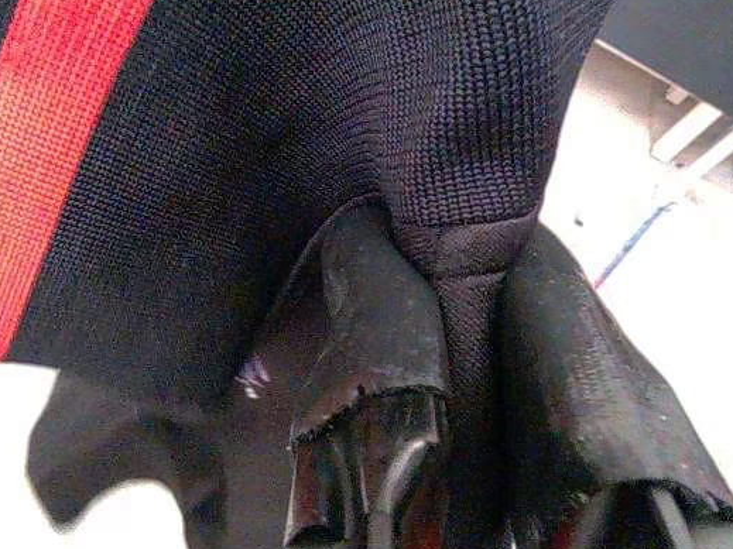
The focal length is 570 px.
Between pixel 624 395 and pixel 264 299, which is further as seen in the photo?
pixel 264 299

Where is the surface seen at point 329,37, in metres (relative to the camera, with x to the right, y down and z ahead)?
(-0.005, -0.034, 0.080)

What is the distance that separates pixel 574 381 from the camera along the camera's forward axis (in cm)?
5.9

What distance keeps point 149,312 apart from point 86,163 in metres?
0.028

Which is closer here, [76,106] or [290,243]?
[76,106]

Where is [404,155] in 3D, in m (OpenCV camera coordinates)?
(0.005, -0.016, 0.074)

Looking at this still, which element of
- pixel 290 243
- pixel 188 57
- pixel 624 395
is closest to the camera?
pixel 624 395

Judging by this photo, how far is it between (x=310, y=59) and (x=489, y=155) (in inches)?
1.29

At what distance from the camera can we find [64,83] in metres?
0.075

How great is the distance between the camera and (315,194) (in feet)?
0.325

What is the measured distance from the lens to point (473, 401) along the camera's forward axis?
0.227 feet

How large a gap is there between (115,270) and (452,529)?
6.4 centimetres

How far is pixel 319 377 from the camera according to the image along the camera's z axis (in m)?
0.063

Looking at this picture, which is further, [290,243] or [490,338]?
[290,243]

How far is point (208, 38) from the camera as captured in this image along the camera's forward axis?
0.078 meters

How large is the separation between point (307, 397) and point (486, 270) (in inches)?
1.07

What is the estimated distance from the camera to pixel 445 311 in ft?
0.232

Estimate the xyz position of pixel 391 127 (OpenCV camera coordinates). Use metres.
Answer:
(0.003, -0.020, 0.077)

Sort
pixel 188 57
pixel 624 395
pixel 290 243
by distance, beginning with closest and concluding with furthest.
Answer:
pixel 624 395 → pixel 188 57 → pixel 290 243

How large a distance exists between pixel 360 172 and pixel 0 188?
0.173 ft

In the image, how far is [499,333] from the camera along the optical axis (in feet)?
0.230

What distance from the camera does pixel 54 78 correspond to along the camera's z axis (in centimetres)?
7.5
